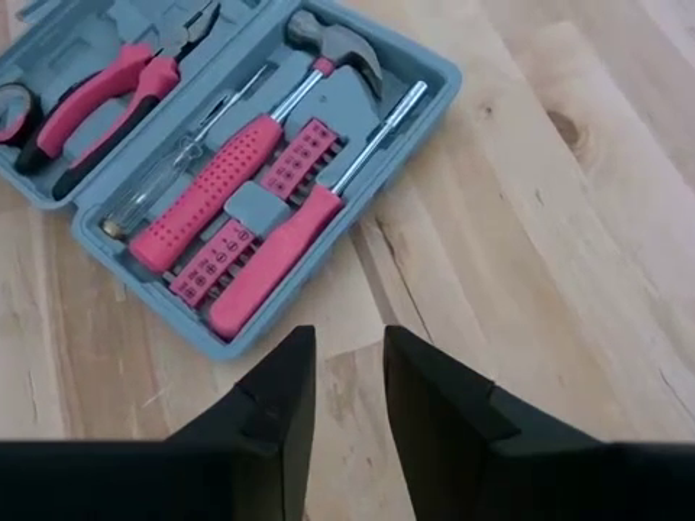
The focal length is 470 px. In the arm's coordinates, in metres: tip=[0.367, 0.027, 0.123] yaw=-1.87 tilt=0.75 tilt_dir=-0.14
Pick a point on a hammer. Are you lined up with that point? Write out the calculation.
Hammer: pixel (158, 246)
Where the gripper would land, going straight down: (365, 396)
Gap right in the picture ≈ -0.102 m
Gap up in the picture ≈ 0.072 m
Picture right, in the arm's axes = (cos(yaw), sin(yaw)) = (cos(-1.87), sin(-1.87)) = (-0.295, -0.956)
Picture up, in the arm's axes = (-sin(yaw), cos(yaw)) = (0.956, -0.295)
Move = gap right × picture right + gap up × picture up = -0.102 × (-0.295, -0.956) + 0.072 × (0.956, -0.295) = (0.099, 0.076) m
Target = tip + move = (0.367, 0.027) + (0.099, 0.076) = (0.466, 0.103) m
Distance to move = √(0.099² + 0.076²) = 0.125 m
Lined up (within 0.02 m)? 0.125 ≥ 0.02, so no
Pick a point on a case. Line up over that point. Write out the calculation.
Case: pixel (67, 45)
Where the gripper would land, going straight down: (365, 396)
Gap right in the picture ≈ -0.191 m
Gap up in the picture ≈ 0.230 m
Picture right, in the arm's axes = (cos(yaw), sin(yaw)) = (cos(-1.87), sin(-1.87)) = (-0.295, -0.956)
Picture up, in the arm's axes = (-sin(yaw), cos(yaw)) = (0.956, -0.295)
Move = gap right × picture right + gap up × picture up = -0.191 × (-0.295, -0.956) + 0.230 × (0.956, -0.295) = (0.276, 0.115) m
Target = tip + move = (0.367, 0.027) + (0.276, 0.115) = (0.643, 0.142) m
Distance to move = √(0.276² + 0.115²) = 0.299 m
Lined up before moving (within 0.02 m)? 0.299 ≥ 0.02, so no
